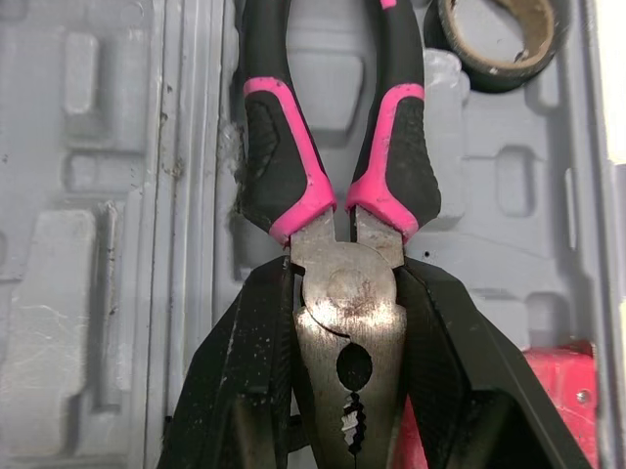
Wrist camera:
<question>What's the additional depth of point x=201, y=154 compared with point x=332, y=269?
[A] 2 cm
[B] 1 cm</question>
<answer>A</answer>
<question>point x=398, y=244 further than 4 cm from cam
[A] No
[B] Yes</question>
<answer>B</answer>
<question>how far away is point x=491, y=309 from the camera in this shot
[A] 25 cm
[B] 8 cm
[C] 11 cm
[D] 17 cm</question>
<answer>C</answer>
